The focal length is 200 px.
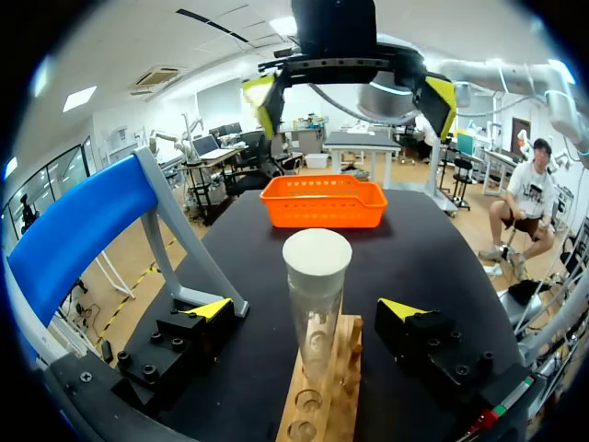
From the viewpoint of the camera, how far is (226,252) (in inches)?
16.45

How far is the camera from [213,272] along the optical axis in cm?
23.7

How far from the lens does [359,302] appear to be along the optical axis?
28.7 cm

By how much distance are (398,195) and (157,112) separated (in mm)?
5765

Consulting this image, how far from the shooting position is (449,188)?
8.203ft

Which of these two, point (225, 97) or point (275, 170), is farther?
point (225, 97)

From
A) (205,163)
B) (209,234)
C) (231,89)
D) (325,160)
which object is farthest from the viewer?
(231,89)

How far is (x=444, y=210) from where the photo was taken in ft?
5.866

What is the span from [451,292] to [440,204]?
210.4cm

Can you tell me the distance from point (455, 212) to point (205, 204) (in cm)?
309.3

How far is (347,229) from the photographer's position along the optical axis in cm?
45.6

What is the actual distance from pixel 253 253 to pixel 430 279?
1.188ft

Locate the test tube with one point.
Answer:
(315, 304)

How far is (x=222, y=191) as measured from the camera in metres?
2.394

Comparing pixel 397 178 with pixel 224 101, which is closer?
pixel 397 178

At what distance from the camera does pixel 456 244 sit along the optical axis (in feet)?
1.204

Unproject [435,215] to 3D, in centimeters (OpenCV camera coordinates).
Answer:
(38.7, -4.3, 47.9)

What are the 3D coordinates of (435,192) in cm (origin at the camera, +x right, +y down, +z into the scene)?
(170.2, -48.6, 207.7)
